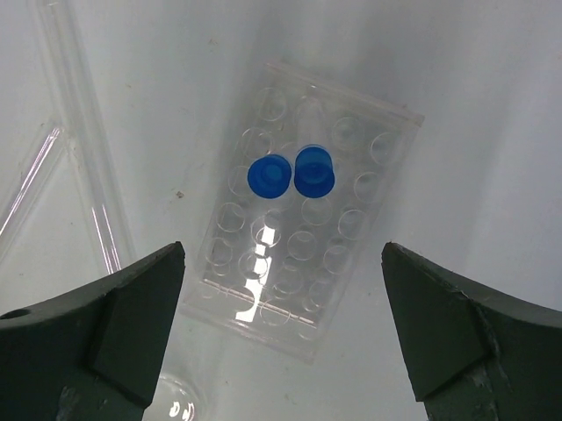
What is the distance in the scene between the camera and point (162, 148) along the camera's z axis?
0.20 metres

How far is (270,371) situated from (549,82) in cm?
22.3

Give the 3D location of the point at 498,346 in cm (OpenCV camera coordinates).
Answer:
(4.4, 2.7, 7.0)

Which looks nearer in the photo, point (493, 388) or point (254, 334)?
point (493, 388)

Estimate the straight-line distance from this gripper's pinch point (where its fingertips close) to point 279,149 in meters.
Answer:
0.07

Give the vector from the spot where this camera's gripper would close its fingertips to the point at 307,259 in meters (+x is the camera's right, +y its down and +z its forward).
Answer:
(0.014, 0.010, 0.050)

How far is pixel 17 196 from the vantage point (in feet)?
0.70

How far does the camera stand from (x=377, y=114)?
0.596 ft

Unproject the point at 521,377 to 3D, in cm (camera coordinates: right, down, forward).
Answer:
(4.4, 3.1, 6.4)

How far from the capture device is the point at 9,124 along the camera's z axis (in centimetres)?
20.5

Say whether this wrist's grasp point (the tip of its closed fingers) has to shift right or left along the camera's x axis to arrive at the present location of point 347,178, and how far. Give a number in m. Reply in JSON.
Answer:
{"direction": "right", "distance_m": 0.035}

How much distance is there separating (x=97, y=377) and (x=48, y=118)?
0.18 m

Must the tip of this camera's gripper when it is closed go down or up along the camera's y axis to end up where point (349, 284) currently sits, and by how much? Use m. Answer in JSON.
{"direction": "down", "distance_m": 0.025}

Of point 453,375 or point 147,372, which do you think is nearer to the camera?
point 453,375

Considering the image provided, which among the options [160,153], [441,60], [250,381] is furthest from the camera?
[250,381]

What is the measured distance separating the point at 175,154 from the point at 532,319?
180mm

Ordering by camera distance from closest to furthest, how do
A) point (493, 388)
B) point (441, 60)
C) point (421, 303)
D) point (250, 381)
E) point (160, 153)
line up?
1. point (493, 388)
2. point (421, 303)
3. point (441, 60)
4. point (160, 153)
5. point (250, 381)

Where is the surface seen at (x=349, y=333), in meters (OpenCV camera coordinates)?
(0.039, 0.073, 0.206)

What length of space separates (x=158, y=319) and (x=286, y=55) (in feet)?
0.47

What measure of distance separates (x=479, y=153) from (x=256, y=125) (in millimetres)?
120

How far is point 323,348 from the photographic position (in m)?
0.21

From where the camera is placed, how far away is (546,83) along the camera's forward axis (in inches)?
6.70

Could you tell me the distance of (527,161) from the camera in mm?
177

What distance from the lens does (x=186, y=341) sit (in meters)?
0.22

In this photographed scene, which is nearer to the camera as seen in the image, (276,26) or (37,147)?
(276,26)

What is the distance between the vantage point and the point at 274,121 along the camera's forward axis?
18.8cm

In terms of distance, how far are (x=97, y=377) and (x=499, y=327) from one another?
9.2cm
